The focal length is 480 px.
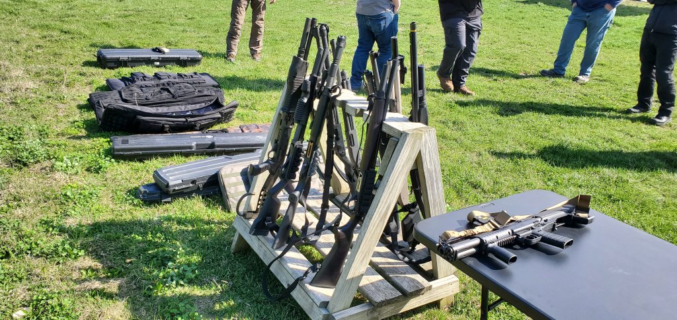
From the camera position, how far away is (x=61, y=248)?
4051 millimetres

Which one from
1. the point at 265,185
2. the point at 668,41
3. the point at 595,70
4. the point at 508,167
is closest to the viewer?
the point at 265,185

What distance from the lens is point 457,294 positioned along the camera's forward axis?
3.87 m

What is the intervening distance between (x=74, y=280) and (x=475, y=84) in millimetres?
8211

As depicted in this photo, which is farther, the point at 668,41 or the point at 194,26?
the point at 194,26

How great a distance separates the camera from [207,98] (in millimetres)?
7129

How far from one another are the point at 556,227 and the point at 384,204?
980 mm

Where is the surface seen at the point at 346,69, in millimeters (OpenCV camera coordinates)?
(180, -1977, 10484)

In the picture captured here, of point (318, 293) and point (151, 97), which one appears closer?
point (318, 293)

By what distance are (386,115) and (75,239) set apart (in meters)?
3.03

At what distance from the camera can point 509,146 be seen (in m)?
6.87

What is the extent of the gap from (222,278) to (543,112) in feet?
21.7

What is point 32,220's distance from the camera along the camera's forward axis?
4480 millimetres

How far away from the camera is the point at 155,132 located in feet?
21.3

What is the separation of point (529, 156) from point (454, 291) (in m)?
3.52

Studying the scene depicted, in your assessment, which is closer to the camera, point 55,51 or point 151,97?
point 151,97

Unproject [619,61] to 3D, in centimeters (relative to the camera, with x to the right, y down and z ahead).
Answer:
(733, -257, 1251)

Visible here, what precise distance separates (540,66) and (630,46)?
4.63 metres

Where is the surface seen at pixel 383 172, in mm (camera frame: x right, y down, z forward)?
(295, 82, 3127)

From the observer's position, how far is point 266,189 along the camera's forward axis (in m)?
3.92

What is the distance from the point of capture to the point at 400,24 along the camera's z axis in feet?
53.5

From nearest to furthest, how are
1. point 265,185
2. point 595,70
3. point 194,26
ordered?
point 265,185, point 595,70, point 194,26

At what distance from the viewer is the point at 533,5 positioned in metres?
20.0
